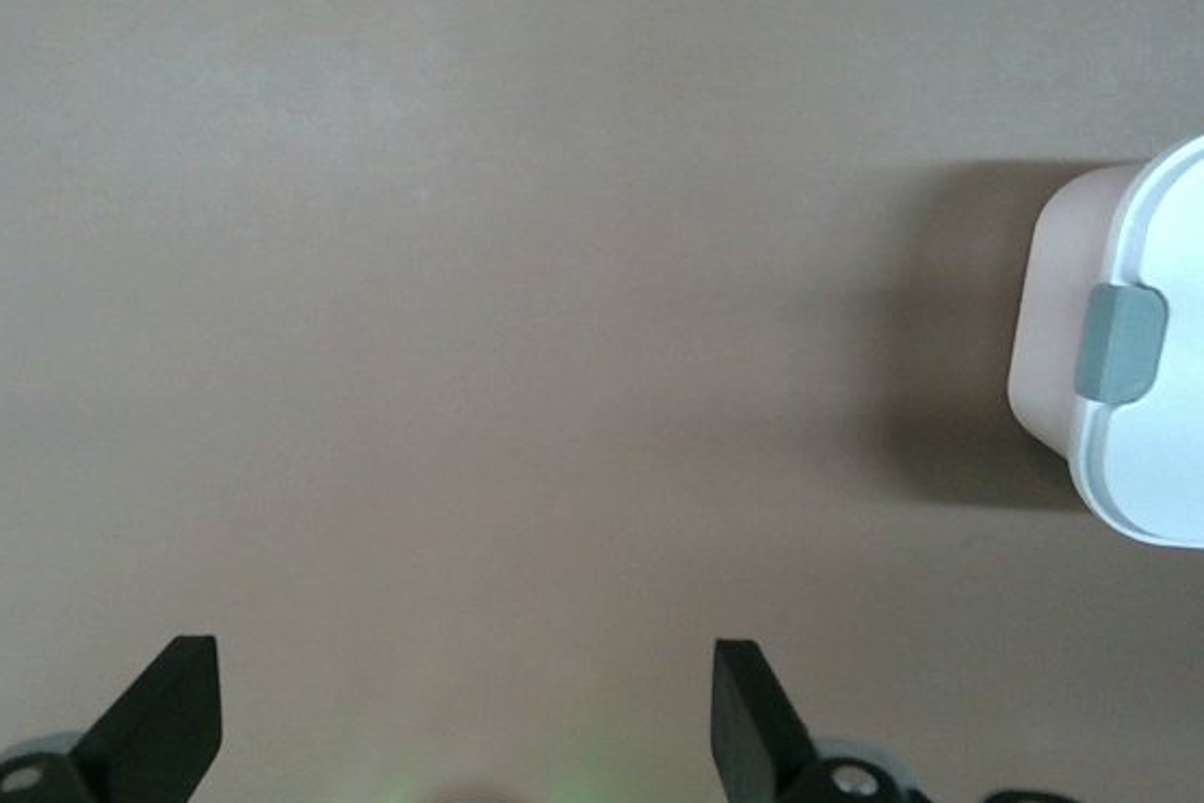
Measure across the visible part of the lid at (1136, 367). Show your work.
True size ≈ 20.3 cm
Edges: (1136, 180), (1136, 537)
Size in the image = 537 - 180 = 357 px
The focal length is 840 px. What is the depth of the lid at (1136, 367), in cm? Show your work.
Depth = focal length × true size / size in the image = 840 × 20.3 / 357 = 47.8 cm
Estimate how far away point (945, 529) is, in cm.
64.0
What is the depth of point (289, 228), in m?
0.623
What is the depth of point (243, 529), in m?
0.676
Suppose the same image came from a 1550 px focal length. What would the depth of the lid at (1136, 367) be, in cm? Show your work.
Depth = focal length × true size / size in the image = 1550 × 20.3 / 357 = 88.1 cm
